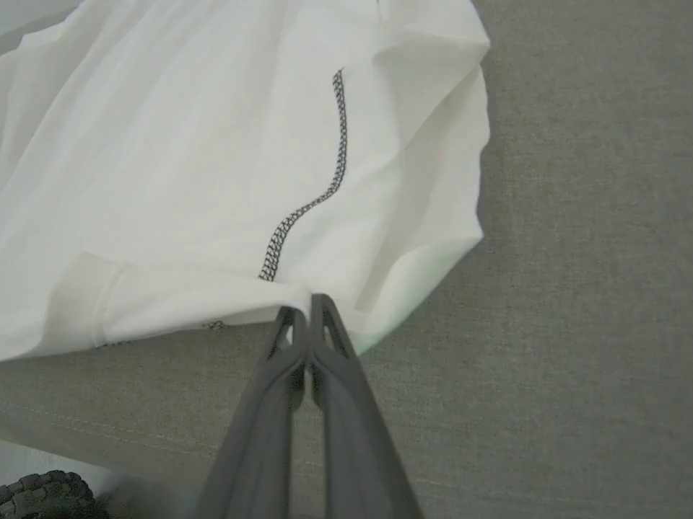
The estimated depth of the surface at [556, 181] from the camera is 0.178 m.
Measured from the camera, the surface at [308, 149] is 0.192 m away.
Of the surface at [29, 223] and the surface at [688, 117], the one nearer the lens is the surface at [688, 117].
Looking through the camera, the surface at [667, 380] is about 0.145 m away.
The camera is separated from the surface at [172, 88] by 0.242 m.
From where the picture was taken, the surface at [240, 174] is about 0.205 m away.
